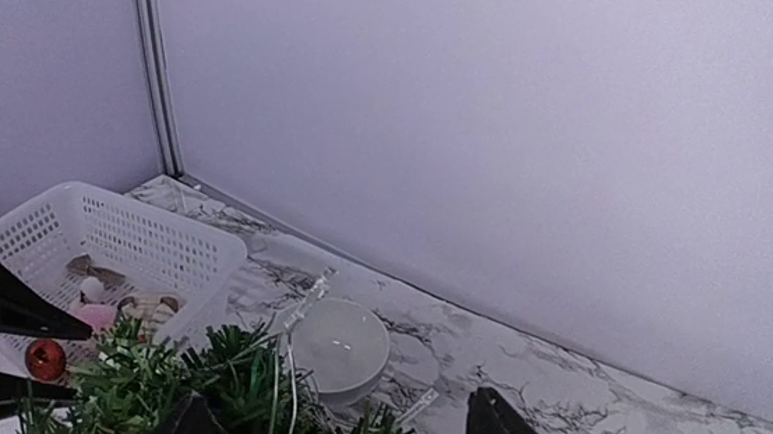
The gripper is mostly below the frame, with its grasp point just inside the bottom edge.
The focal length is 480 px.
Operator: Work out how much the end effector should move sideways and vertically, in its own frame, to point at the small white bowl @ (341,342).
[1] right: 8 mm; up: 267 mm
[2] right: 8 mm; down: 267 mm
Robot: 2
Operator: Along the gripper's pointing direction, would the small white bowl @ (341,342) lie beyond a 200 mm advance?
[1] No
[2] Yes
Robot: 2
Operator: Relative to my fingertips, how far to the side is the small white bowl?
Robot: Right: 8 mm.
